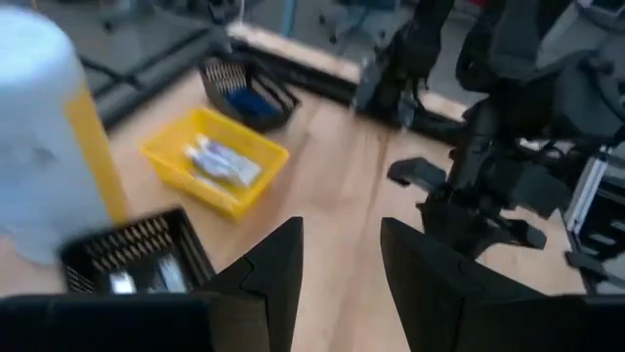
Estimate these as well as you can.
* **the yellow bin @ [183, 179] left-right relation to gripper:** left
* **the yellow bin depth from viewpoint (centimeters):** 37.4
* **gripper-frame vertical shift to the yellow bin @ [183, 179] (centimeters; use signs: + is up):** -7.3
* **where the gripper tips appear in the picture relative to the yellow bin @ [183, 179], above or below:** below
